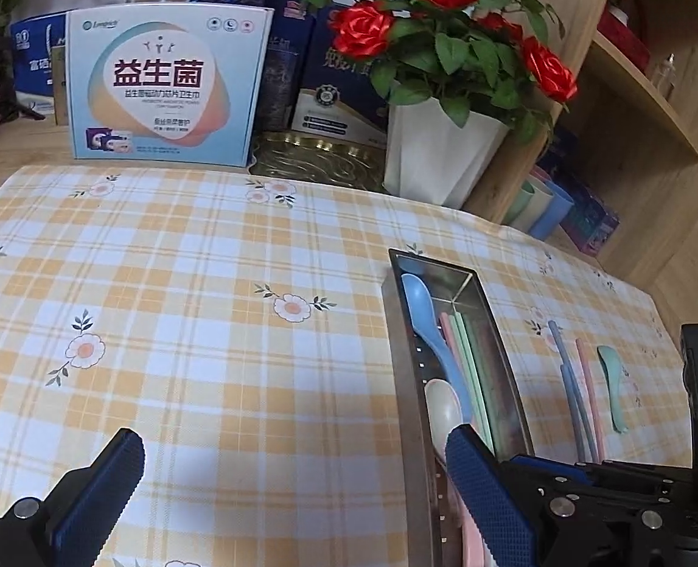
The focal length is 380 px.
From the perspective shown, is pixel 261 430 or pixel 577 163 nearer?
pixel 261 430

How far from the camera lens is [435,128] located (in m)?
0.423

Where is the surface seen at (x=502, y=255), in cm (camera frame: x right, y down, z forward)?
(21.3, -4.1, 48.7)

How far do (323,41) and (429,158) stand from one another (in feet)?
0.968

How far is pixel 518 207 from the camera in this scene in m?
0.539

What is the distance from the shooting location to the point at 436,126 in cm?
42.1

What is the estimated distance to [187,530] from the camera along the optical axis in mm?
158

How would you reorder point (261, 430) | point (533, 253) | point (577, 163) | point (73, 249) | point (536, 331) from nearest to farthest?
point (261, 430), point (73, 249), point (536, 331), point (533, 253), point (577, 163)

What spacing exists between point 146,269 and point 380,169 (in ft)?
1.461

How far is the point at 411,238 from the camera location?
0.441 meters

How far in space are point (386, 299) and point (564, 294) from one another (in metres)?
0.330

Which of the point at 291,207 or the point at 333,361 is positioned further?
the point at 291,207

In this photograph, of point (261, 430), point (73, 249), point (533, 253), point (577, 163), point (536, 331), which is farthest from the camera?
point (577, 163)

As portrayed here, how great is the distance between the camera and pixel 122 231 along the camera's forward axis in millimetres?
307

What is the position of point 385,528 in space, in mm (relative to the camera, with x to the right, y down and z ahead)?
(28, 149, 196)

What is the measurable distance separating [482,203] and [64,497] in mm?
572

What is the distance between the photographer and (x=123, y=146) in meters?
0.435

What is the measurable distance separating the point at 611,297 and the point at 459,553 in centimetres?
57.9

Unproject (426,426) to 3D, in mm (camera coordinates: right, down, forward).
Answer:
(50, 86, 215)

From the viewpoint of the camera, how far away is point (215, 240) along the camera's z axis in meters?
0.334

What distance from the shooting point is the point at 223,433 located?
0.208m

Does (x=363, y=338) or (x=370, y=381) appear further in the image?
(x=363, y=338)

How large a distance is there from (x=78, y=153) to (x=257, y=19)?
1.042 feet
